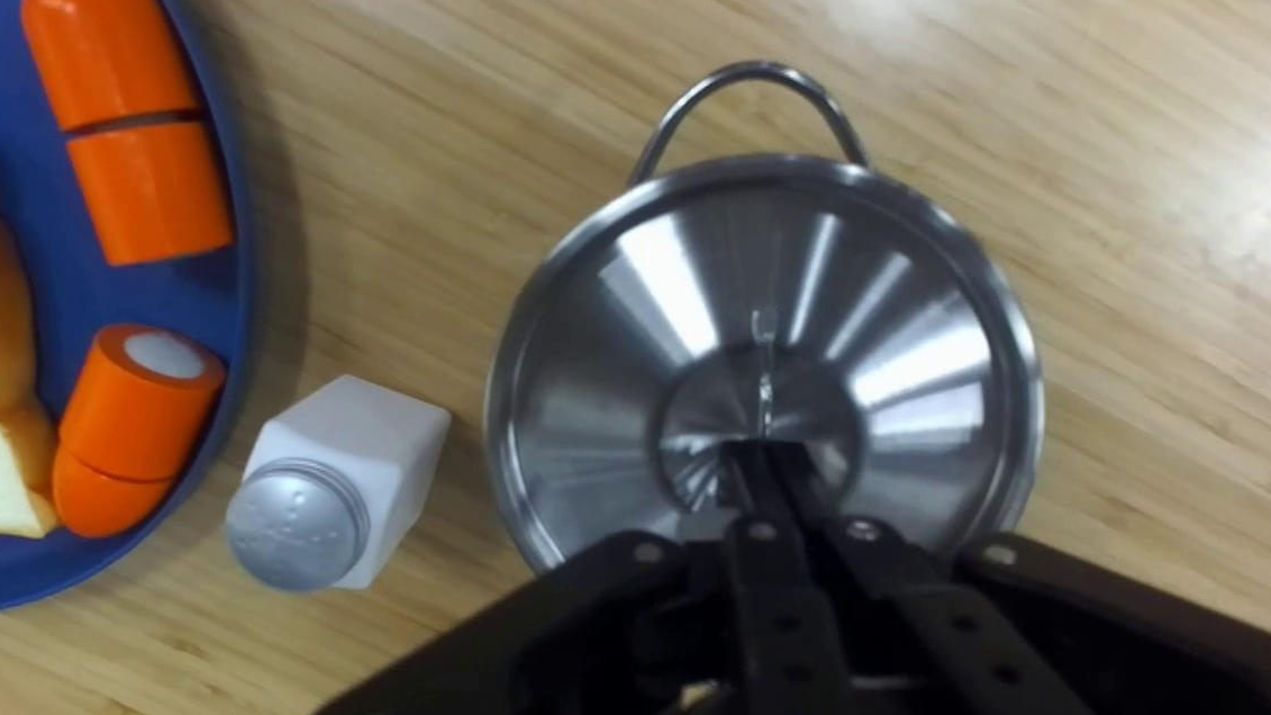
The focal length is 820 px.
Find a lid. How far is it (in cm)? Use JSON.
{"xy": [589, 383], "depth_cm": 18.8}
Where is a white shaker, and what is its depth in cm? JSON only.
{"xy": [342, 473], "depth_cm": 18.7}
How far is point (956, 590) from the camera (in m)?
0.104
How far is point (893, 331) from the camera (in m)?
0.179
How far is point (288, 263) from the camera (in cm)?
23.1
